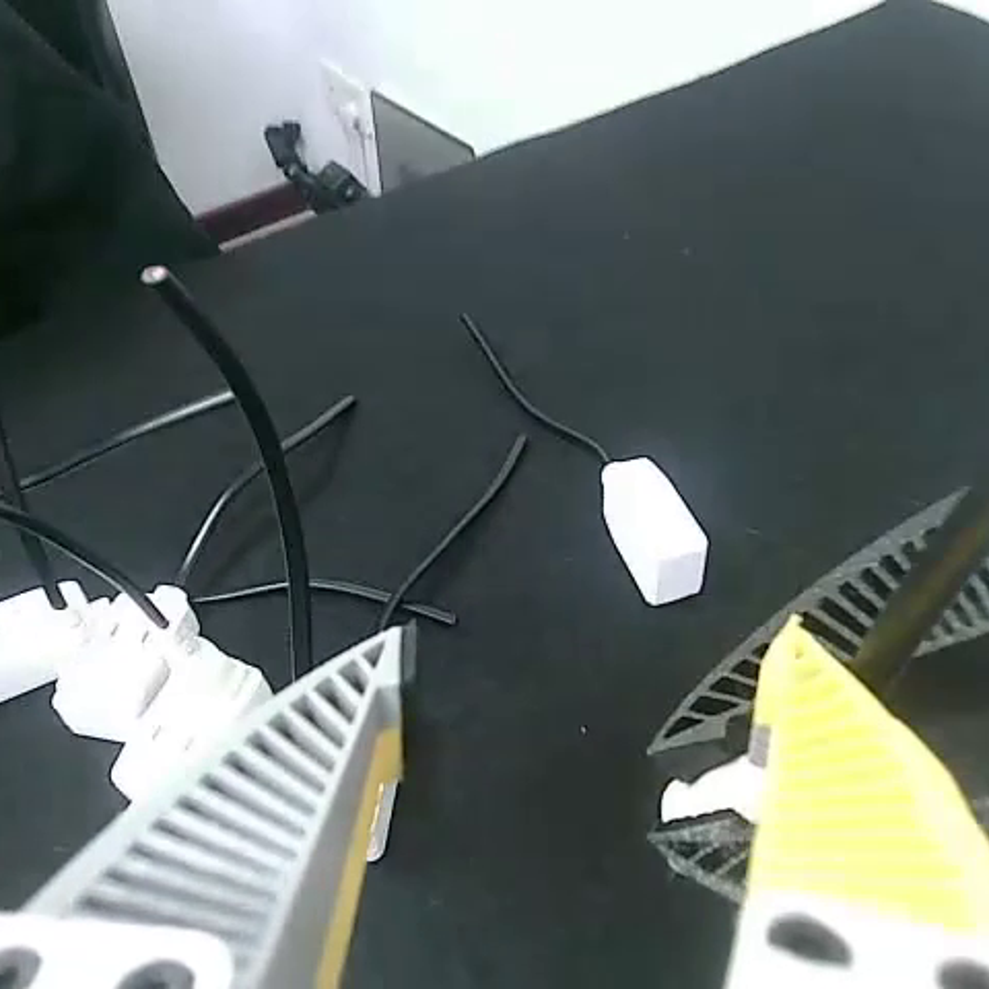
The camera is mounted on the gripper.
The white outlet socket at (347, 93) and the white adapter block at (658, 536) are 1576 millimeters apart.
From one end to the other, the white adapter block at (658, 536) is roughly 52 millimeters.
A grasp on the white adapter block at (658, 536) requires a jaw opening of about 28 millimeters.
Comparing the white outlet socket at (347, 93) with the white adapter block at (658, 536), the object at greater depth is the white outlet socket.
